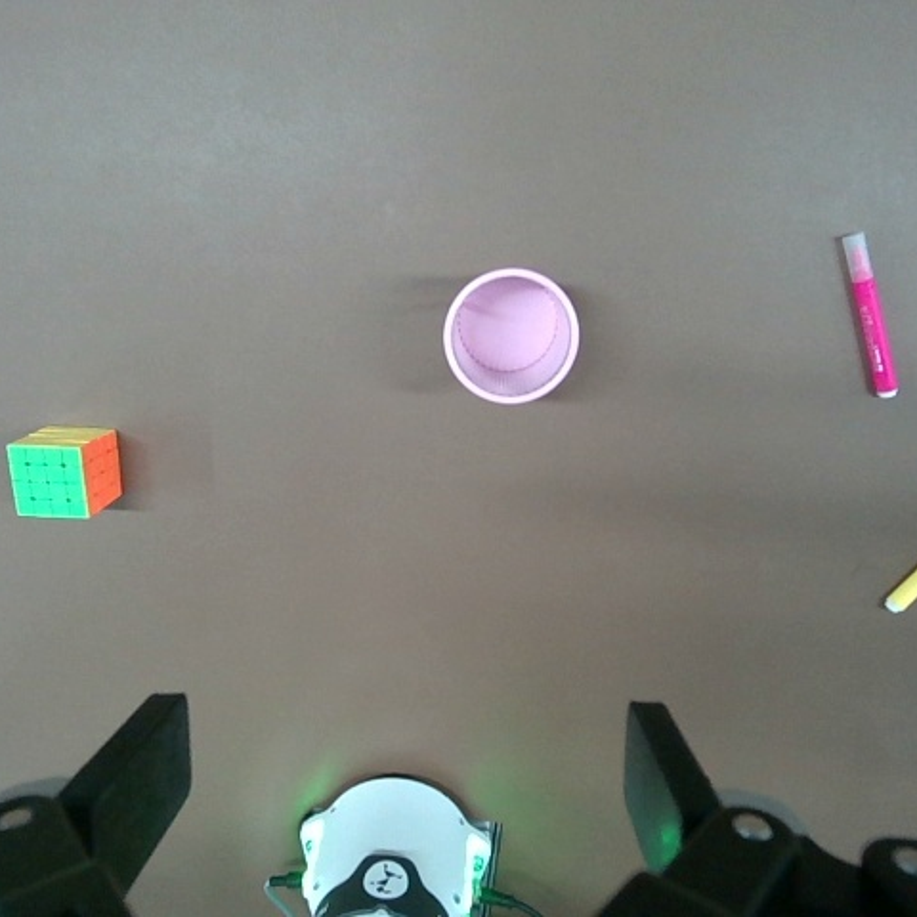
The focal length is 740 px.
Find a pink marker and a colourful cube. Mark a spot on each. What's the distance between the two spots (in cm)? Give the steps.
Pink marker: at (883, 377), depth ~ 57.9 cm
Colourful cube: at (63, 469), depth ~ 57.4 cm
Difference in the image plane ~ 64.7 cm
Depth difference = 57.9 - 57.4 = 0.5 cm
Straight-line distance = sqrt(difference in the image plane**2 + depth difference**2) = sqrt(64.7**2 + 0.5**2) = 64.7 cm
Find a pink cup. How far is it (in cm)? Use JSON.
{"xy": [511, 325], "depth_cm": 57.7}
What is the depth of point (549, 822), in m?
0.720
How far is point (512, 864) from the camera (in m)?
0.737
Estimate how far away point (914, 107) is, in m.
0.530
